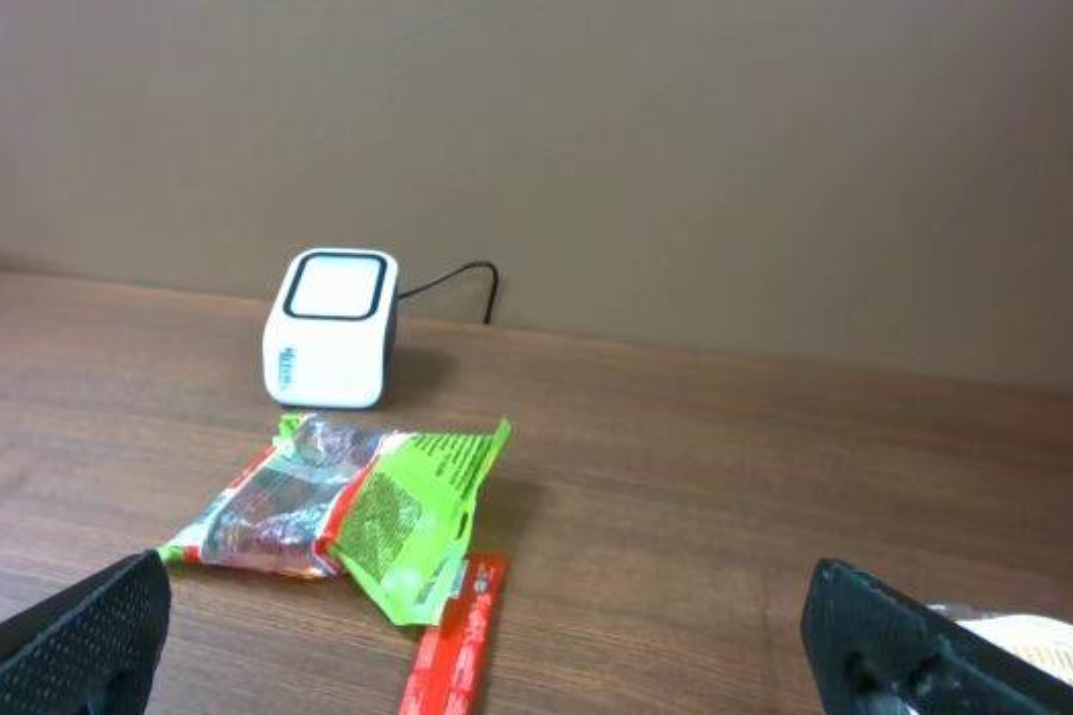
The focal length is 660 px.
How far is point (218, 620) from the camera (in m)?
0.315
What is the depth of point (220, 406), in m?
0.492
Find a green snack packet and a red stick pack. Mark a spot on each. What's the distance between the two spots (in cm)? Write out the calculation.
Green snack packet: at (351, 506), depth ≈ 33.1 cm
Red stick pack: at (461, 634), depth ≈ 31.0 cm
Difference in the image plane ≈ 7.9 cm
Depth difference = 33.1 − 31.0 = 2.1 cm
Distance = √(difference in the image plane² + depth difference²) = √(7.9² + 2.1²) = 8.2 cm
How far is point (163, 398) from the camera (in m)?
0.499
